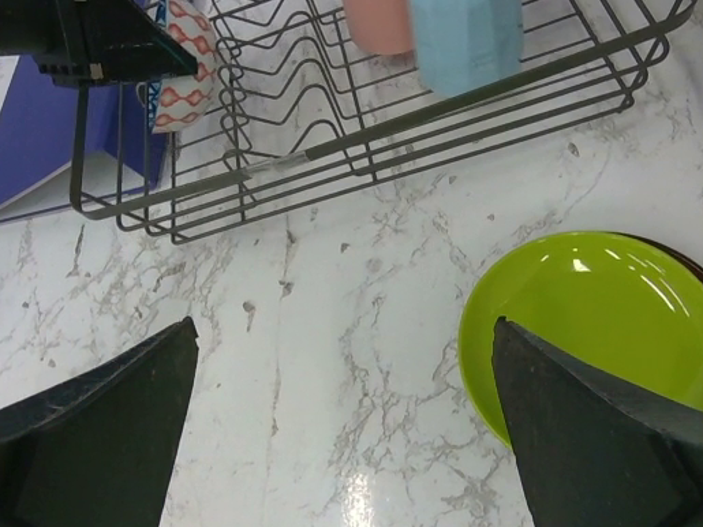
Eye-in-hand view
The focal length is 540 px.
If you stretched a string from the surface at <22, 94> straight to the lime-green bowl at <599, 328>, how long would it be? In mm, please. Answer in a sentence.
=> Measured point to point, the surface at <22, 94> and the lime-green bowl at <599, 328> are 702 mm apart.
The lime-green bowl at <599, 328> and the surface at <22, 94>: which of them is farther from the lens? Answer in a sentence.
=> Between the lime-green bowl at <599, 328> and the surface at <22, 94>, the more distant from the lens is the surface at <22, 94>.
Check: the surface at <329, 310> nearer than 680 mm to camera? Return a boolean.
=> true
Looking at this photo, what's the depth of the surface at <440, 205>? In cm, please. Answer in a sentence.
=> The depth of the surface at <440, 205> is 42.2 cm.
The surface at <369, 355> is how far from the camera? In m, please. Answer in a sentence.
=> In this image, the depth of the surface at <369, 355> is roughly 0.393 m.
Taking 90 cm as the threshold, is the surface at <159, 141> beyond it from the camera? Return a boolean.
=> false
